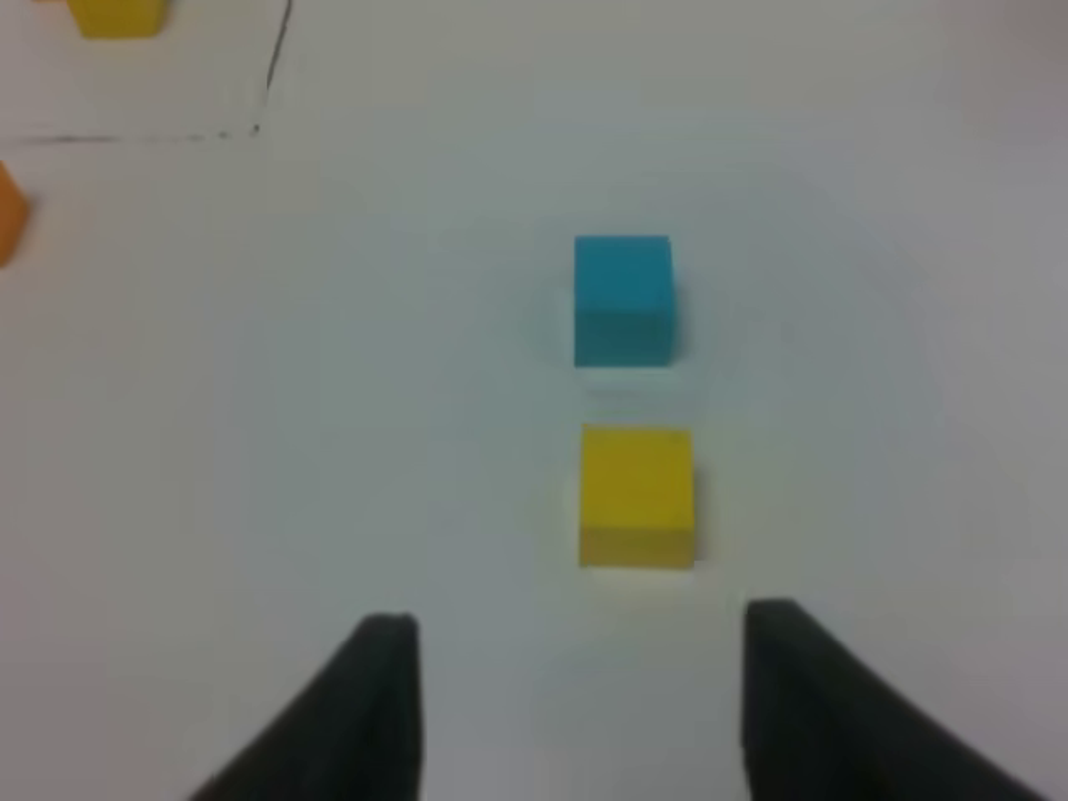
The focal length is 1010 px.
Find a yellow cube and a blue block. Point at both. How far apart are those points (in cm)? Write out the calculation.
Yellow cube: pixel (636, 518), depth: about 34.5 cm
Blue block: pixel (624, 284), depth: about 39.8 cm
Offset across the image: about 8.6 cm
Depth offset = 39.8 - 34.5 = 5.3 cm
Straight-line distance = sqrt(offset across the image^2 + depth offset^2) = sqrt(8.6^2 + 5.3^2) = 10.1 cm
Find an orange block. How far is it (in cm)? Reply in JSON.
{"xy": [12, 204], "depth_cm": 46.4}
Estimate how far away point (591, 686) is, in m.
0.341
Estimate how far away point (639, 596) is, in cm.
35.8
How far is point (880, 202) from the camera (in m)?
0.464
